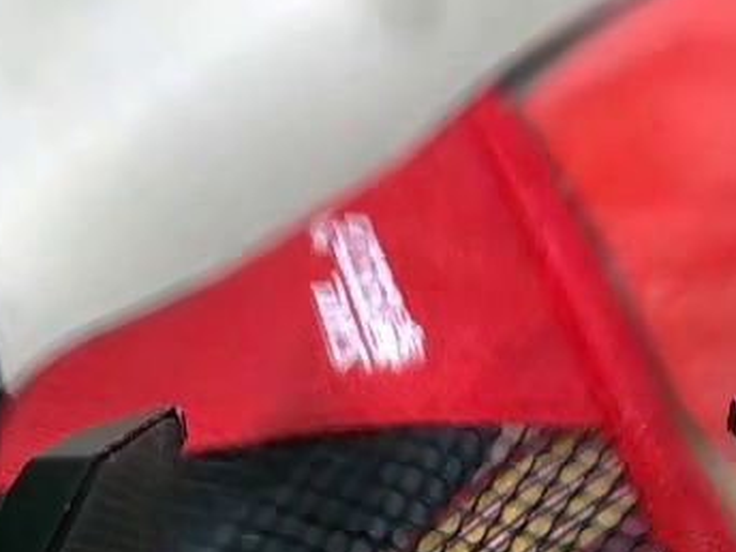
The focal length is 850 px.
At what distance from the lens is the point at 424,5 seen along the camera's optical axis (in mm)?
230

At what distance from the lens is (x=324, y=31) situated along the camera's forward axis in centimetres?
23.8

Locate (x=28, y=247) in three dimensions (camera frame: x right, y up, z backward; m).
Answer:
(-0.091, 0.008, -0.228)

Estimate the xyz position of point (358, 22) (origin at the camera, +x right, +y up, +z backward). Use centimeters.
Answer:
(-0.3, 6.8, -23.6)

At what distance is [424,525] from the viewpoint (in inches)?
4.80

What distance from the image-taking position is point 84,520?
7.1 centimetres

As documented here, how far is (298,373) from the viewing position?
0.140 metres

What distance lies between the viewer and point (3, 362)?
20.6 cm

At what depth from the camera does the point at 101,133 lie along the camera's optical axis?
0.801 ft

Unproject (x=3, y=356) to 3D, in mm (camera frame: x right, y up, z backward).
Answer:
(-91, -20, -208)

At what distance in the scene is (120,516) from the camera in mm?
78

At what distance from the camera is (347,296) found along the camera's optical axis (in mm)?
148
